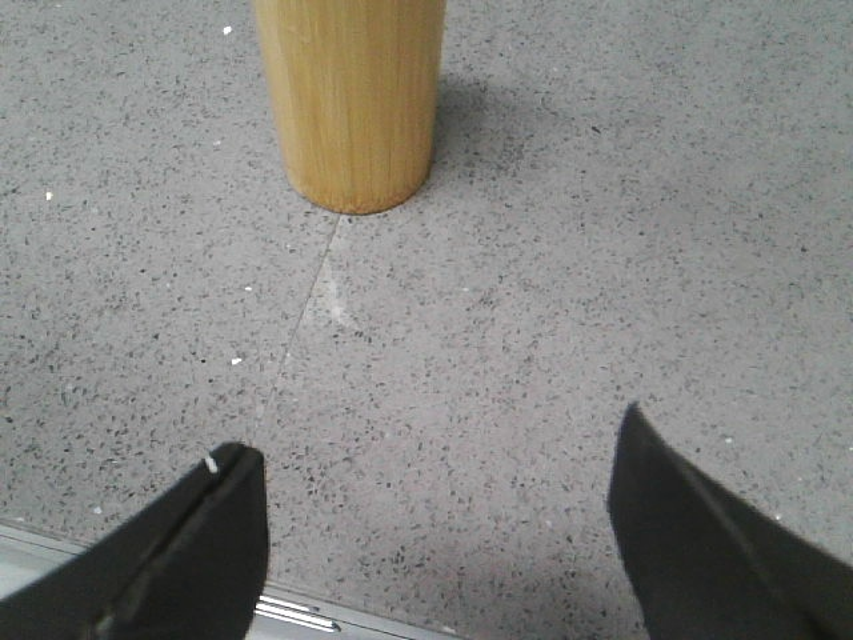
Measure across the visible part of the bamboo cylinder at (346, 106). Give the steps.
Physical size ≈ 7.4 cm
Opposite edges: (273, 106), (435, 106)
Apparent size = 435 − 273 = 162 px
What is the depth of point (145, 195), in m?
0.342
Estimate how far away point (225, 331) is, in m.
0.305
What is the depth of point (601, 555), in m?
0.262
